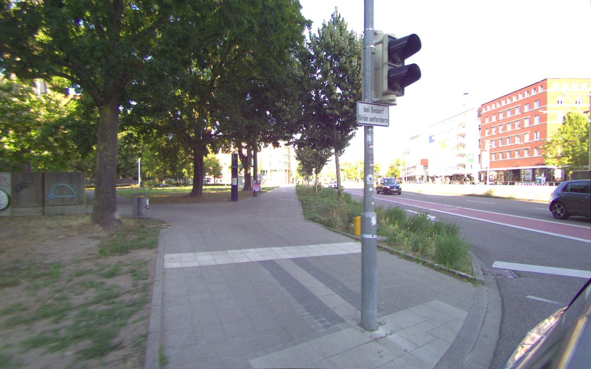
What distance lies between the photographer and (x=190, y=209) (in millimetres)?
12677

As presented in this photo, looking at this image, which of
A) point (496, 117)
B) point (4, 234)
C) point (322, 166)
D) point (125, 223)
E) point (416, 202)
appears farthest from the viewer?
point (496, 117)

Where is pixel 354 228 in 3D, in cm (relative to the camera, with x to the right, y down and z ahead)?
(169, 124, 821)

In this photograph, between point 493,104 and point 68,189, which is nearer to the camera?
point 68,189

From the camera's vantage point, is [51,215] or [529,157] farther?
[529,157]

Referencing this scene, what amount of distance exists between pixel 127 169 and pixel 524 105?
7953 cm

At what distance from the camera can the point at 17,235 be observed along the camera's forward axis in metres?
6.60

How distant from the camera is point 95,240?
6512mm

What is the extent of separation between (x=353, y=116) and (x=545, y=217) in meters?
8.06

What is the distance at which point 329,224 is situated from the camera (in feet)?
30.5

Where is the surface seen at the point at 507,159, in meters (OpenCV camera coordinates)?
(49.44, -4.83, 69.93)

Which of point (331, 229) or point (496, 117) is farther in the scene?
point (496, 117)

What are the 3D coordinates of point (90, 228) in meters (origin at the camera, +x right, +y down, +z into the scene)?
(-4.89, 1.12, 7.43)

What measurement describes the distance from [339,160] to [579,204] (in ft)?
27.6

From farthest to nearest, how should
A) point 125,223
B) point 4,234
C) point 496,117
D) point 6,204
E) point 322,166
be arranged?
point 496,117
point 322,166
point 6,204
point 125,223
point 4,234

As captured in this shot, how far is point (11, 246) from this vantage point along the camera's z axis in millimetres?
5697

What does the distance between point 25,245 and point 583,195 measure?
15.9 metres

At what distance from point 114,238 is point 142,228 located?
1391 mm

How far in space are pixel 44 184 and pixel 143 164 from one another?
187ft

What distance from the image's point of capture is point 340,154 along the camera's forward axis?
12.0 metres

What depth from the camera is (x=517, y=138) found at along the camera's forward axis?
2629 inches

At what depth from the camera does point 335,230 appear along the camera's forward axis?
28.0 feet

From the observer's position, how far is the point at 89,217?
26.4 ft
